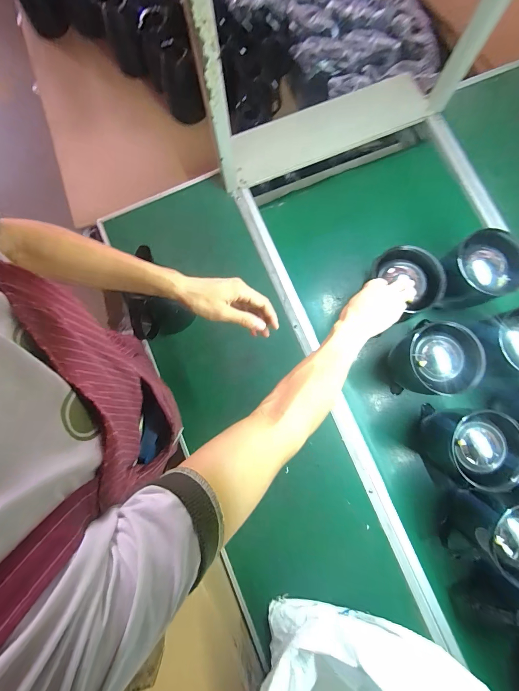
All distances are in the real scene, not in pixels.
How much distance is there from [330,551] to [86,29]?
1.93 meters

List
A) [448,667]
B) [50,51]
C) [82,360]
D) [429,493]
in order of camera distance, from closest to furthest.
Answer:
[82,360] < [448,667] < [429,493] < [50,51]

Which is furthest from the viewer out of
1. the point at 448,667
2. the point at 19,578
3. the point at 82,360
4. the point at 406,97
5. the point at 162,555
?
the point at 406,97

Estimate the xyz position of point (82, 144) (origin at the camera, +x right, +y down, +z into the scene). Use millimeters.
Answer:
(-627, -716, 1137)

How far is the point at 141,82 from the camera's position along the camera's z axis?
1088 mm

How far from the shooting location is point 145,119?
1.09 m

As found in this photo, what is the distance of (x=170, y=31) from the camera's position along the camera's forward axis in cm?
91.7

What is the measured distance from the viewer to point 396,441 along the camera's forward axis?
2.389ft

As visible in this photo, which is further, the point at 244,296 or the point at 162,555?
the point at 244,296

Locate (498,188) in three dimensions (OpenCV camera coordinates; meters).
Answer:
(0.626, -0.412, 0.808)

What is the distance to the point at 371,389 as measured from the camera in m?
0.72

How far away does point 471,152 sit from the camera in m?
0.82

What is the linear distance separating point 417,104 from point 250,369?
78.5 centimetres

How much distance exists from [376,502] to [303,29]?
4.142 feet

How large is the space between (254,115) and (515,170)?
0.71 m

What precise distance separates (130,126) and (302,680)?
1.47 m

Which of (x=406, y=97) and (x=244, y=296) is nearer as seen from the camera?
(x=244, y=296)

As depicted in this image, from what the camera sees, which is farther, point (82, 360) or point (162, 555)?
point (82, 360)

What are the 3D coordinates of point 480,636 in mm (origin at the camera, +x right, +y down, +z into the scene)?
(421, 556, 602)

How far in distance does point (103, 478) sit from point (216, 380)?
19.37 inches

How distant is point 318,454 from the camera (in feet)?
2.32

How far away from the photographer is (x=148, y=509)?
22.3 cm

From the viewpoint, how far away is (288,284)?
75.1 centimetres
